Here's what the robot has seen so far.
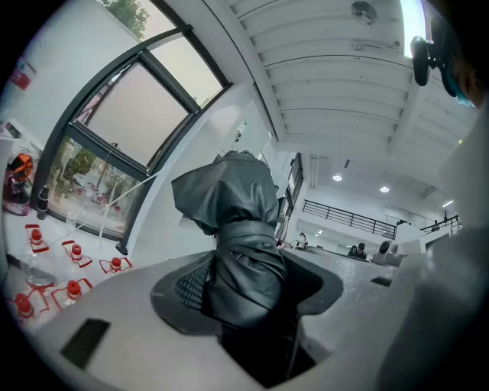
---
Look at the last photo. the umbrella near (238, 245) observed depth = 10 cm
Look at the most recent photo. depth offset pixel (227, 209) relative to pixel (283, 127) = -173 cm
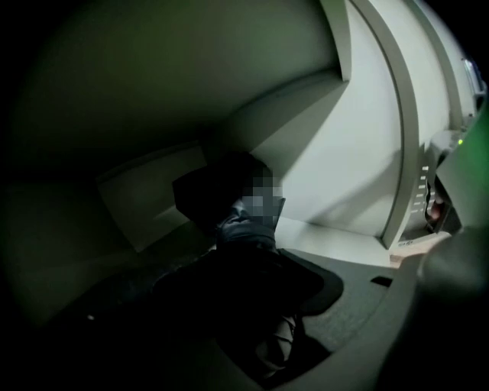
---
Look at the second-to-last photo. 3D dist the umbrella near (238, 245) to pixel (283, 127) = 225 cm
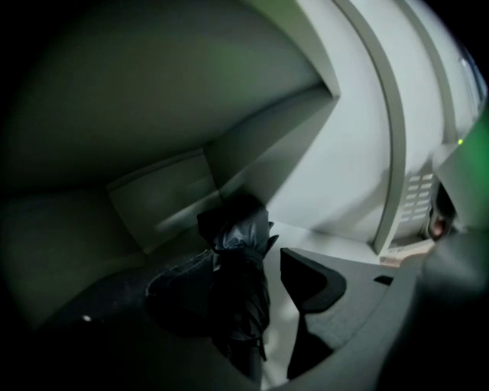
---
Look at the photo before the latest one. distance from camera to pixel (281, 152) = 16 cm
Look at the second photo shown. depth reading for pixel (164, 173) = 26 cm
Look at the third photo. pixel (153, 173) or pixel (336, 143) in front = pixel (336, 143)
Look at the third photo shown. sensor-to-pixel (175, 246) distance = 26 cm
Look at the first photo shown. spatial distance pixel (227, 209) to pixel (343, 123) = 206 cm
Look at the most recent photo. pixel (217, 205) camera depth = 39 cm
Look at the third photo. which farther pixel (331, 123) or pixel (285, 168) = pixel (285, 168)
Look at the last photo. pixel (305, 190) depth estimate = 16 cm
